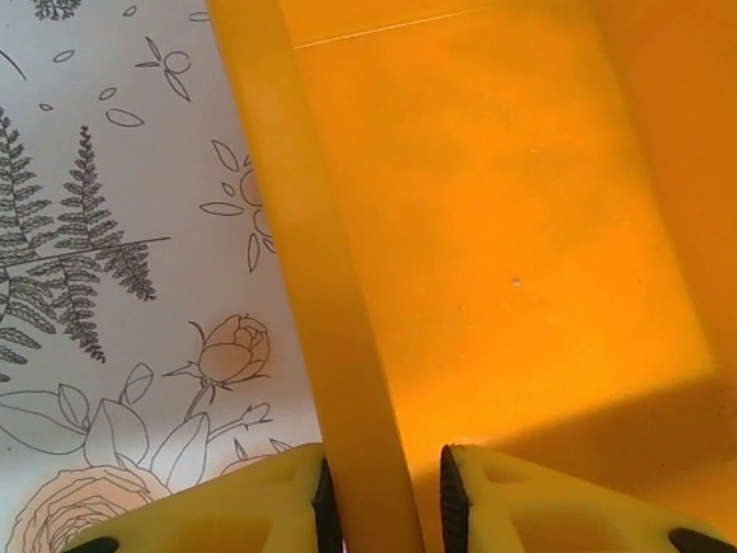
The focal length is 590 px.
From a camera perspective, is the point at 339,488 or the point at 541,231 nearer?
the point at 339,488

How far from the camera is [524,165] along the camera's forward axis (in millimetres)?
164

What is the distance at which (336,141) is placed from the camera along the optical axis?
0.522ft

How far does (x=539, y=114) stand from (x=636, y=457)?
9.9cm

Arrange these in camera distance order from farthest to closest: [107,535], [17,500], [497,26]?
[497,26] > [17,500] > [107,535]

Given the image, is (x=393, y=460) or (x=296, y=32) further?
(x=296, y=32)

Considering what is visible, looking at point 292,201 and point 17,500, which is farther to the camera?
point 17,500

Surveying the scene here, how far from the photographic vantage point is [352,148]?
0.159m

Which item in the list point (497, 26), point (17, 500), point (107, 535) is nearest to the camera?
point (107, 535)

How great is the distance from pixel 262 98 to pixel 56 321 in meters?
0.103

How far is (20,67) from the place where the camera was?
0.156m

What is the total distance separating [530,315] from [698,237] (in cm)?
5.3

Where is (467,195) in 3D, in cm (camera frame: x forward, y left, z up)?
(16.1, -2.7, 2.2)

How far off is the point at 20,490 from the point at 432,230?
122 mm

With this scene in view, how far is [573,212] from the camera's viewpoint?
164 millimetres

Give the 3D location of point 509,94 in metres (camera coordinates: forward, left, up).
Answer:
(0.165, -0.040, 0.052)

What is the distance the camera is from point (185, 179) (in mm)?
157

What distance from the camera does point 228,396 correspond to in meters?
0.153

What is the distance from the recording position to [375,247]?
15.8 centimetres

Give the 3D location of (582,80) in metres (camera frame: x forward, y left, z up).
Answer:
(0.168, -0.063, 0.057)

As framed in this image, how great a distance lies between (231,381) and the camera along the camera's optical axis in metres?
0.153

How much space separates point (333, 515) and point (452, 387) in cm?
8.3

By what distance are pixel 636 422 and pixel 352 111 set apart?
115 mm
